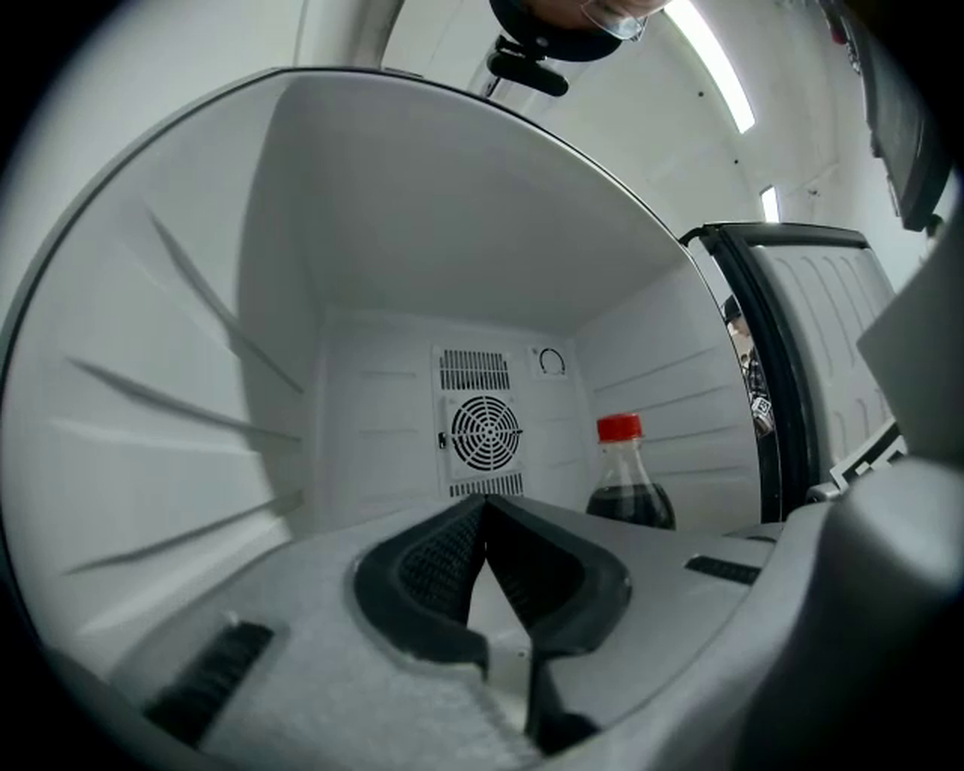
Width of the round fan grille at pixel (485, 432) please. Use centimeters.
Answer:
8.3 cm or so.
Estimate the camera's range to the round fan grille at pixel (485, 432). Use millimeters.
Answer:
238 mm, roughly.
